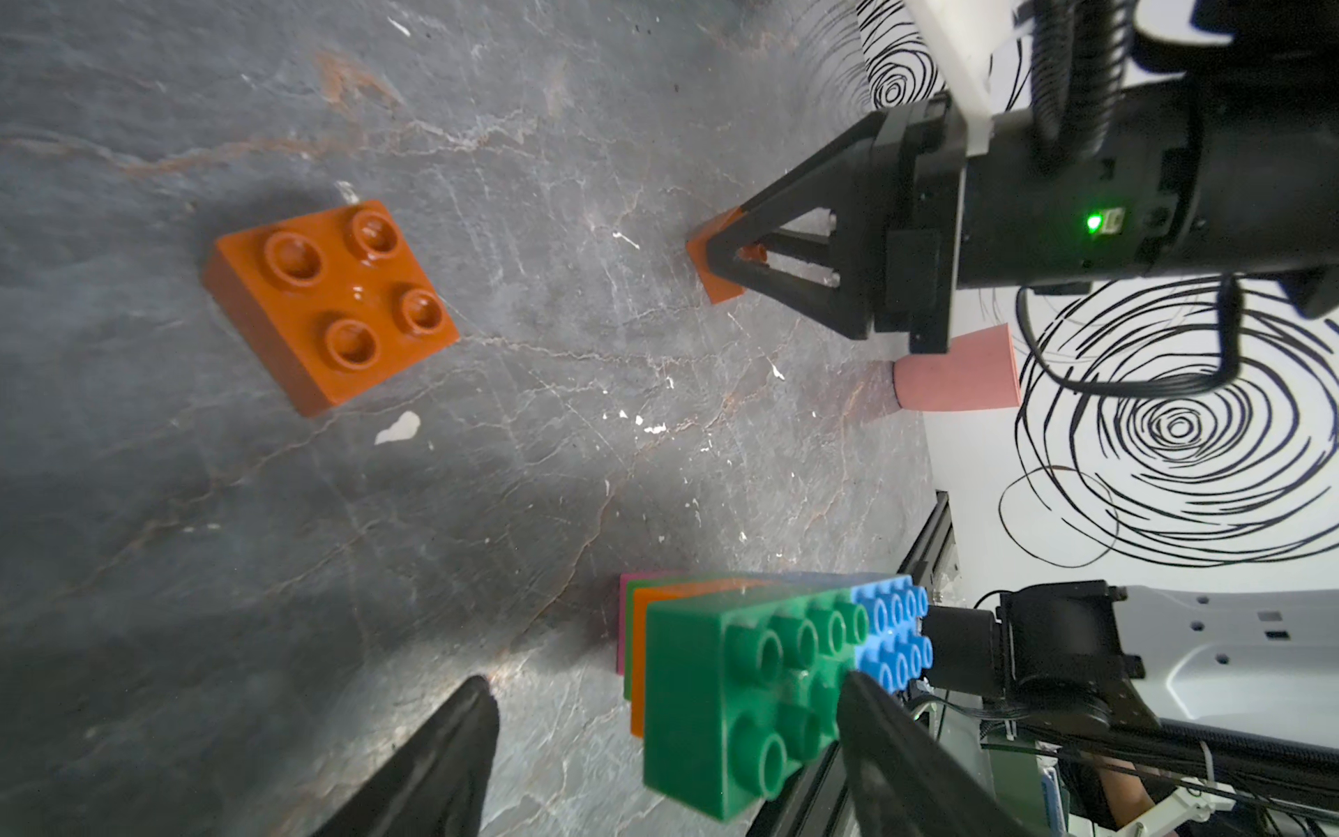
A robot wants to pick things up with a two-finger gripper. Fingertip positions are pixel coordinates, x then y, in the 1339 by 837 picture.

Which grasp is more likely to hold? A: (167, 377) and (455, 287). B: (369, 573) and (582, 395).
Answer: A

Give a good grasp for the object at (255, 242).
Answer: [[190, 375], [438, 274]]

